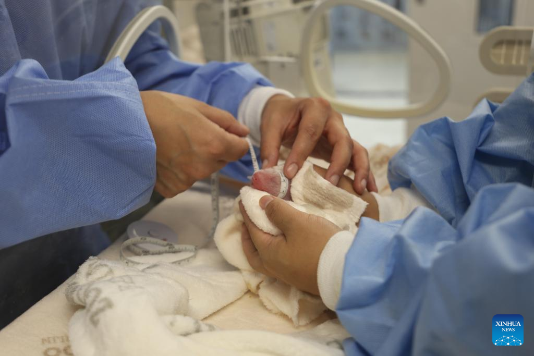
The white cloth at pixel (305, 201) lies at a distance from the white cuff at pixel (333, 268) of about 14.3 cm.
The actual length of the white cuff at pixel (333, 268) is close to 6.6 cm.
